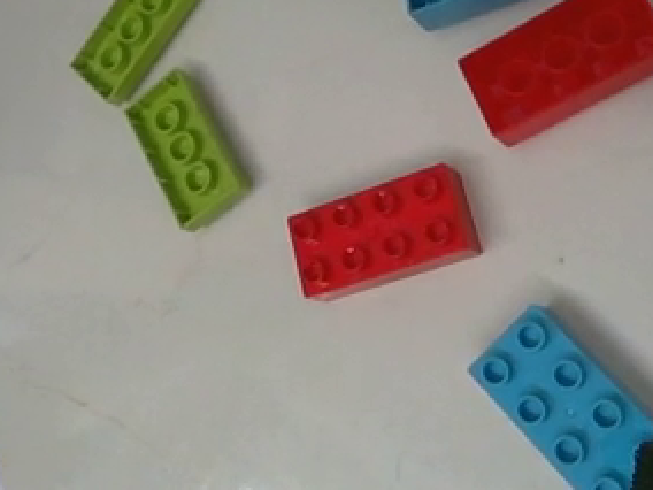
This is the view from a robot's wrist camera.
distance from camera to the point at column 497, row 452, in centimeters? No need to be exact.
31 centimeters.
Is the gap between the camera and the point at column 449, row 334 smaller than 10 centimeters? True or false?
False.
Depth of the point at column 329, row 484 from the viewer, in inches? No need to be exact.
13 inches.
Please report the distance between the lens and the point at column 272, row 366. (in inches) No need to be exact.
14 inches.
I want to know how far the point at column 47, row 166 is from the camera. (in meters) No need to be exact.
0.42 meters.
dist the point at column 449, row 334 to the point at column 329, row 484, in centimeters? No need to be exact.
7 centimeters.
